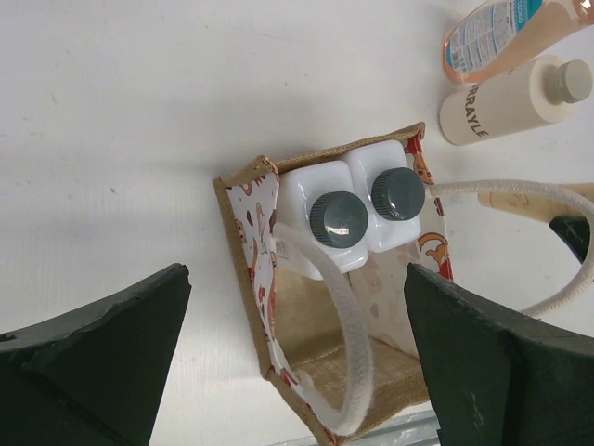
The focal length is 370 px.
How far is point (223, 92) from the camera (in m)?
0.370
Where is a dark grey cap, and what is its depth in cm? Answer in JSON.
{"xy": [339, 218], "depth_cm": 22.0}
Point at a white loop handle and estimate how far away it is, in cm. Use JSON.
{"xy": [343, 422], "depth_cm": 15.9}
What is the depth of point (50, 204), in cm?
31.6
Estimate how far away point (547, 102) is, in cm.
35.9
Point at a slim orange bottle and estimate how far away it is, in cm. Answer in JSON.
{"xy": [504, 32], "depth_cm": 39.1}
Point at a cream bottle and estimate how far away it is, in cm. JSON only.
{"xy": [533, 97], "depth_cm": 35.7}
